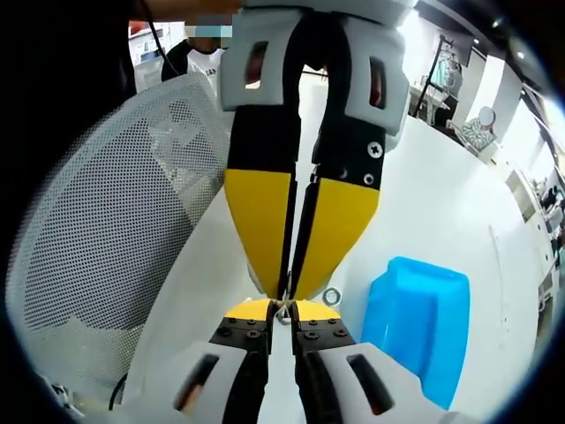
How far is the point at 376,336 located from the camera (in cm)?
11.6

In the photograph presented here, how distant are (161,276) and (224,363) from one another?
20.1 cm

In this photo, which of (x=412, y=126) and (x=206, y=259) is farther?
(x=412, y=126)

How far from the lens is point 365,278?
179mm

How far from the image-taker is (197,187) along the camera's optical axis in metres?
0.236

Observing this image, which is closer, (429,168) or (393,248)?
(393,248)

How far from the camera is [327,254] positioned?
0.192ft

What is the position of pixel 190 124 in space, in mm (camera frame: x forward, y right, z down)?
(208, -127, -124)

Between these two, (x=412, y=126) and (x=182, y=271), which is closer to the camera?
(x=182, y=271)

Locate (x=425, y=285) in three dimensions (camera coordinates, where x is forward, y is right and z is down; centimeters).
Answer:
(14.9, 15.4, 7.6)

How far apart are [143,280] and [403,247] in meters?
0.327

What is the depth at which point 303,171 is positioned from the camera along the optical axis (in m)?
0.267

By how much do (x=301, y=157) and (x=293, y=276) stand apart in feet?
0.824

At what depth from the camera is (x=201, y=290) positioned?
0.538ft

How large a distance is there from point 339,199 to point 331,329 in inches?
2.37

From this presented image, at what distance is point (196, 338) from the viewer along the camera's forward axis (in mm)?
134

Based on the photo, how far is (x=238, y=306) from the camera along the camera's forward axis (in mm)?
91

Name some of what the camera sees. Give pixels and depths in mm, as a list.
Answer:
- blue container (415, 328): 141 mm
- loose washer (333, 296): 168 mm
